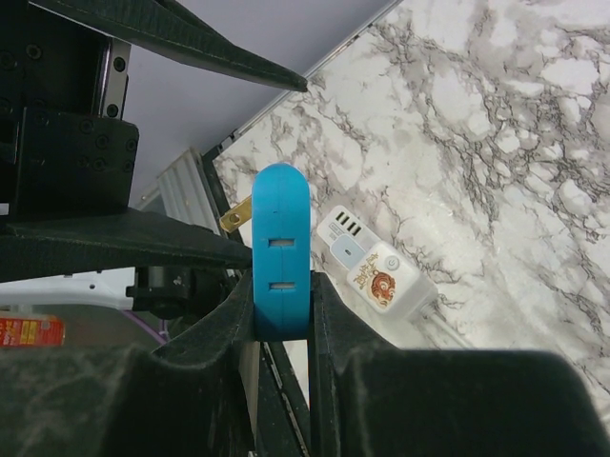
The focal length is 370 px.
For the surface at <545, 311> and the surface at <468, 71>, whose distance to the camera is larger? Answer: surface at <468, 71>
